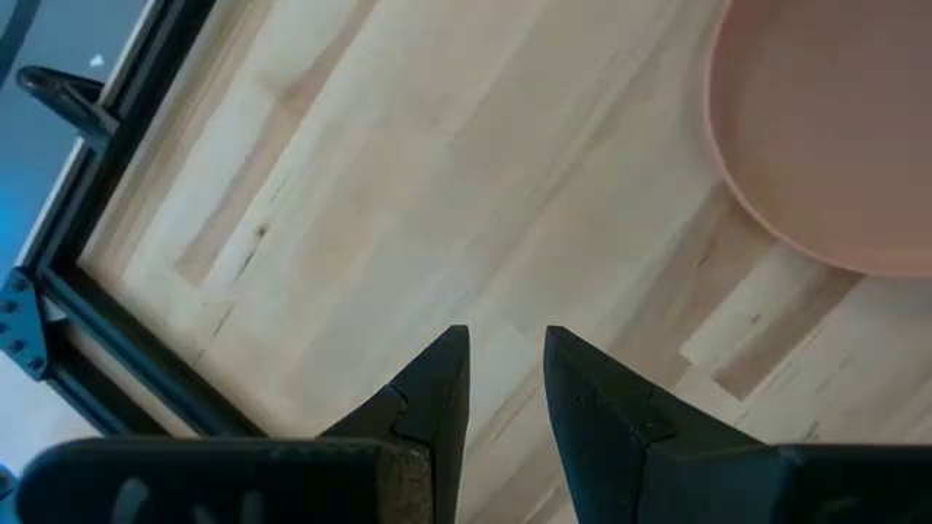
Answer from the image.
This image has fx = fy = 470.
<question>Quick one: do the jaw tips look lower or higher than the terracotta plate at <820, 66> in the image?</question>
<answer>lower</answer>
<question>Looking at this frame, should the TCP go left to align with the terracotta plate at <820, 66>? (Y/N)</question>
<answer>N</answer>
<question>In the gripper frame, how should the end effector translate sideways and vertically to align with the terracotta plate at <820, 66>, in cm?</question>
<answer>right 17.0, then up 7.0</answer>
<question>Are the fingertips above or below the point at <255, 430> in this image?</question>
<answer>above</answer>
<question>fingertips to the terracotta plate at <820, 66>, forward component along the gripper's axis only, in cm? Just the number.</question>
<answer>16.5</answer>
